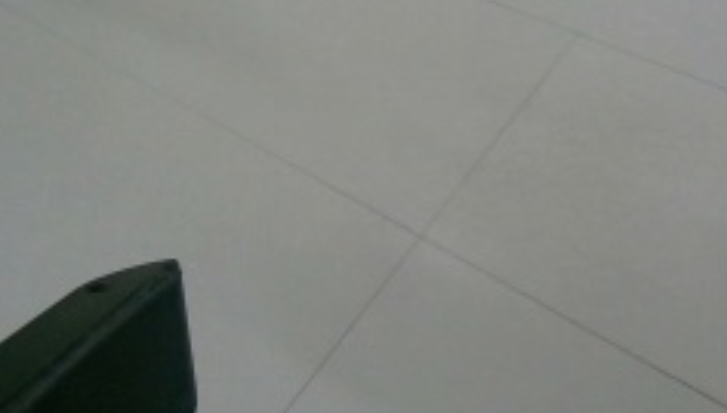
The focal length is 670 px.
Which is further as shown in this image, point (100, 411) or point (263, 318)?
point (263, 318)

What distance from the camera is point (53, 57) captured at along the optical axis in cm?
28.8

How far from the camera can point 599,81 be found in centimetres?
21.3

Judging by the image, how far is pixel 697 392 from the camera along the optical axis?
156mm

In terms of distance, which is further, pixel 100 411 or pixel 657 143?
pixel 657 143

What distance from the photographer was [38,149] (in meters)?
0.262

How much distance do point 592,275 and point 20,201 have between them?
0.644 ft

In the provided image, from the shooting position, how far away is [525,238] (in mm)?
191

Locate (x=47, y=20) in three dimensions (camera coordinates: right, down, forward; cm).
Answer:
(-12.9, -7.6, 30.2)

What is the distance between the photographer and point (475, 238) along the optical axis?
19.6 centimetres

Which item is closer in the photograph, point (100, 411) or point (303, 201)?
point (100, 411)

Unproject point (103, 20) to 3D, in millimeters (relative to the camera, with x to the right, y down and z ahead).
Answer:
(-104, -75, 293)

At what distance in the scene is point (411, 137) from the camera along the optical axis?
0.726 ft

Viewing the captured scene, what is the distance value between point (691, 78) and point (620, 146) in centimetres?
3.5

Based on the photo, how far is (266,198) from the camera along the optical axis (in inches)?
8.80

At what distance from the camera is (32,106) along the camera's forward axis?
276 mm

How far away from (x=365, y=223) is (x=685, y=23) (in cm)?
12.7

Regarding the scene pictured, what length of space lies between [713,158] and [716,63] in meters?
0.038

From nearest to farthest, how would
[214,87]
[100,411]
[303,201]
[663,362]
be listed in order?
[100,411], [663,362], [303,201], [214,87]

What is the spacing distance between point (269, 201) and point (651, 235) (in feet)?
0.391

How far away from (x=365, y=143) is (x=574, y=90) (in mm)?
71

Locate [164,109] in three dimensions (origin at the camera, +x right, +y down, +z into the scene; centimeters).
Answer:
(-7.0, -3.5, 25.7)

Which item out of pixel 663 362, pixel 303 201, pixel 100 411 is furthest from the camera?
pixel 303 201
